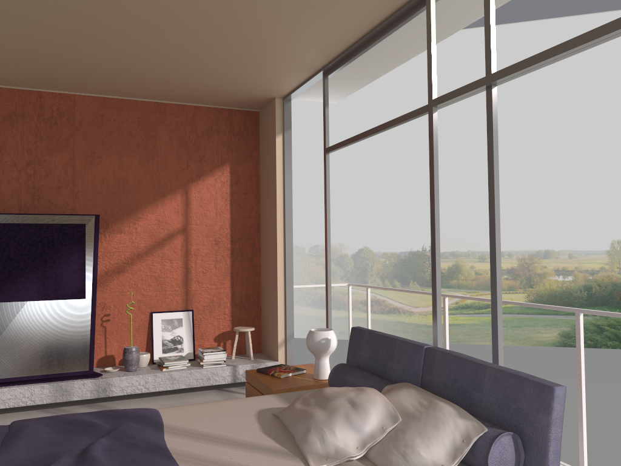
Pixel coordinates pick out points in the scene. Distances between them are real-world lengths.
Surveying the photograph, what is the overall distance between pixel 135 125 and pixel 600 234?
19249 millimetres

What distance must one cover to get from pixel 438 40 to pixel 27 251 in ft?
13.6

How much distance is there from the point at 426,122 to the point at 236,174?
1725 centimetres

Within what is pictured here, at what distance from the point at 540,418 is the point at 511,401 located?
0.51 feet

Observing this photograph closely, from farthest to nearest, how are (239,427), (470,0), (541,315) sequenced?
(541,315)
(470,0)
(239,427)

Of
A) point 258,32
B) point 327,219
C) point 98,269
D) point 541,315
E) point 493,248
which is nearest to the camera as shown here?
point 493,248

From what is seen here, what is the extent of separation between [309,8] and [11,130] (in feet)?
11.4

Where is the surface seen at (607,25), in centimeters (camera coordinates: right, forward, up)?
(127, 230, 89)

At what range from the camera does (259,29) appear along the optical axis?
4101mm

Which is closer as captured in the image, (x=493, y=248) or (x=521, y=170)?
(x=493, y=248)

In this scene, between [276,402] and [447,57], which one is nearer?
[276,402]

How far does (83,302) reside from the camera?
5.21m

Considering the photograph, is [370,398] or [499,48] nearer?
[370,398]

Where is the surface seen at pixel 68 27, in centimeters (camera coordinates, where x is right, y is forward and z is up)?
(-180, 402, 154)

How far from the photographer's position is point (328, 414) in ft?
8.18

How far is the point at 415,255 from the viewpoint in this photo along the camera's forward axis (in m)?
22.1

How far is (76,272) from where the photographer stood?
17.1 feet

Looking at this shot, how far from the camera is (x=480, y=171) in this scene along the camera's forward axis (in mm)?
21496

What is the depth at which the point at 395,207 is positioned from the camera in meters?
22.4

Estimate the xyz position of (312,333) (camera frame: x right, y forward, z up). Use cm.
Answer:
(1, 375, -70)

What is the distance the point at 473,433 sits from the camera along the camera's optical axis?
2.14 m

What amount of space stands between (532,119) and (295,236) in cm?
1071

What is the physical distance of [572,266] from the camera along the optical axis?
20.4m
